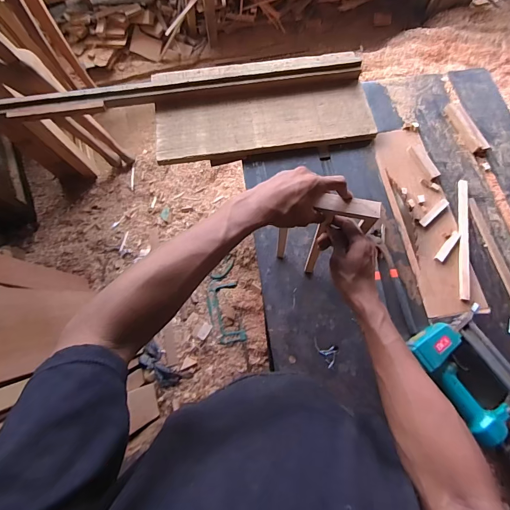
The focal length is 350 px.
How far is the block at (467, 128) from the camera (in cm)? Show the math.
Endpoints: (447, 104), (484, 155)
Physical size ≈ 15.6 cm
Size in pixels = √((484 - 447)² + (155 - 104)²) = 63 px
Distance = focal length · physical size / size in pixels = 350 · 15.6 / 63 = 86.7 cm
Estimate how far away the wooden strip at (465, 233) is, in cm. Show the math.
Endpoints: (462, 179), (465, 302)
Physical size ≈ 26.8 cm
Size in pixels = √((465 - 462)² + (302 - 179)²) = 123 px
Distance = focal length · physical size / size in pixels = 350 · 26.8 / 123 = 76.3 cm
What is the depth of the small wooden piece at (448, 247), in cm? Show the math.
Endpoints: (458, 232), (437, 261)
Physical size ≈ 7.8 cm
Size in pixels = √((458 - 437)² + (261 - 232)²) = 36 px
Distance = focal length · physical size / size in pixels = 350 · 7.8 / 36 = 75.8 cm
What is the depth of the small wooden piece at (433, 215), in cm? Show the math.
Endpoints: (421, 226), (447, 200)
Physical size ≈ 8.2 cm
Size in pixels = √((447 - 421)² + (226 - 200)²) = 37 px
Distance = focal length · physical size / size in pixels = 350 · 8.2 / 37 = 77.6 cm
